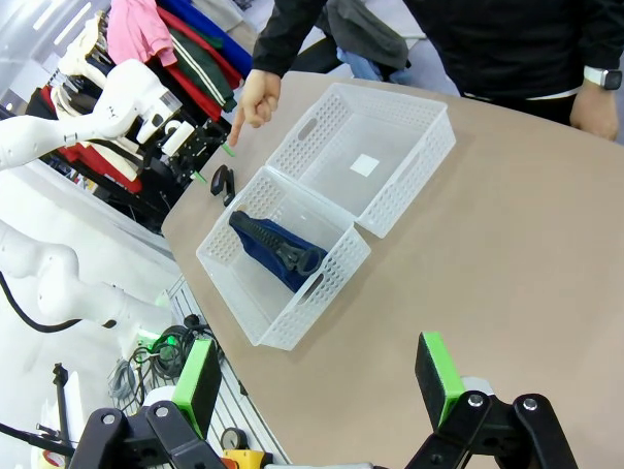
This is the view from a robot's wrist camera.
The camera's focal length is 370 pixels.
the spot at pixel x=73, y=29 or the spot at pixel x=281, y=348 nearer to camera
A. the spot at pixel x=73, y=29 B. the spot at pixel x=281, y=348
B. the spot at pixel x=281, y=348
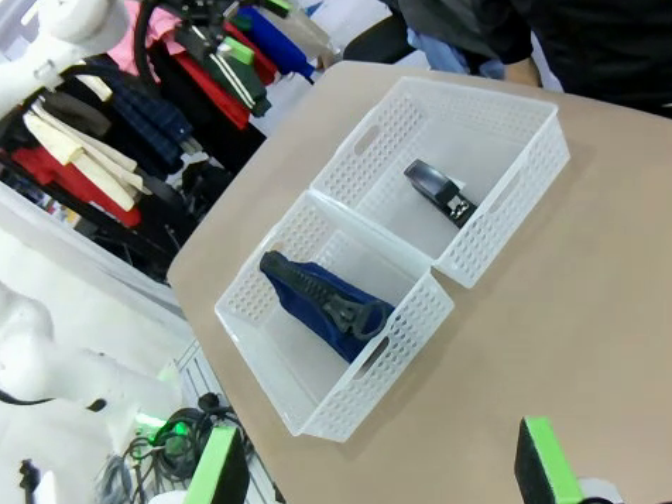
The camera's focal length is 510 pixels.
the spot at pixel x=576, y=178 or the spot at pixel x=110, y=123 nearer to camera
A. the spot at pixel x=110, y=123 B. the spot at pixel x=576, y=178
B. the spot at pixel x=576, y=178
